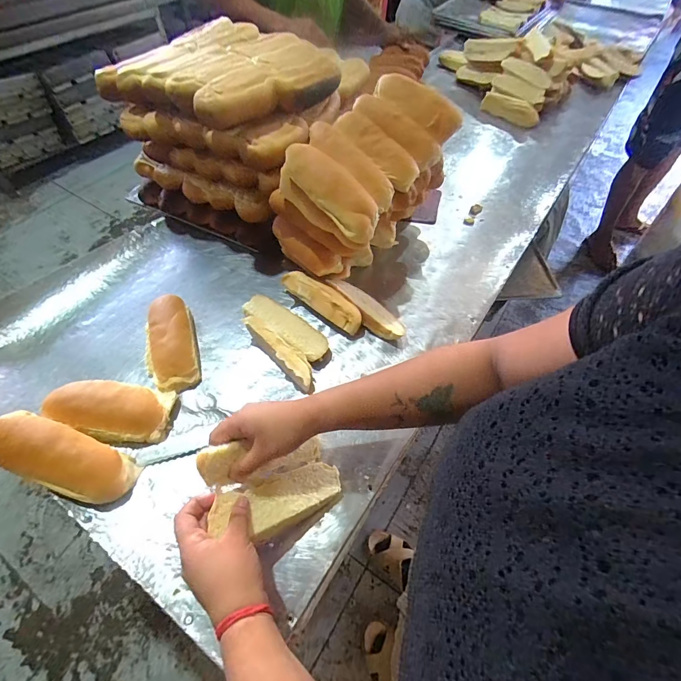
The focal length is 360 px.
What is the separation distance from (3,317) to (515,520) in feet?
2.305

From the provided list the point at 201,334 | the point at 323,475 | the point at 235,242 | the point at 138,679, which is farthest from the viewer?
the point at 138,679

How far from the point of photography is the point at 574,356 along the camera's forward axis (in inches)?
10.31

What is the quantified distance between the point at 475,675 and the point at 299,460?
0.969ft

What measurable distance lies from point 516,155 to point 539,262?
0.289m

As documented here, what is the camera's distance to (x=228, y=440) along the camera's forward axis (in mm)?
367

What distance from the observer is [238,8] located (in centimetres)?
92.0

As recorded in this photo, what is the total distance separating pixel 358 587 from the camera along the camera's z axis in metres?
1.075

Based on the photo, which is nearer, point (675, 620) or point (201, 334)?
point (675, 620)

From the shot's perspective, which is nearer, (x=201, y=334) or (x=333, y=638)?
(x=201, y=334)

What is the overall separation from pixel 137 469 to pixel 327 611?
2.903 feet

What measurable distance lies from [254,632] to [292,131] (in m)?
0.617

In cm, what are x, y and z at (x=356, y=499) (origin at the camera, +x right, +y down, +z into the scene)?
(1.9, 18.4, 42.1)

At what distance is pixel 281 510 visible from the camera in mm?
377

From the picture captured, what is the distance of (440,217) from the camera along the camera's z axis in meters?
0.741

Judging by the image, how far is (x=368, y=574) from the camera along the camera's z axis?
1.101 m

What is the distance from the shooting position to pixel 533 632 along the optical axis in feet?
0.478

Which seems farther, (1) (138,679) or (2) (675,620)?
(1) (138,679)

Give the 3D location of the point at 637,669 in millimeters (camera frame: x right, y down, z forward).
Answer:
(97, 107, 118)

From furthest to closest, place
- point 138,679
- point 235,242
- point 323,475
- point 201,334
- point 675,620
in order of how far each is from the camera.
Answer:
point 138,679, point 235,242, point 201,334, point 323,475, point 675,620

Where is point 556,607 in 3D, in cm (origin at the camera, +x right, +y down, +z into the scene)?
(8.4, 10.4, 14.1)

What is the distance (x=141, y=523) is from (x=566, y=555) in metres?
0.424

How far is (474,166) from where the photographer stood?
0.917m
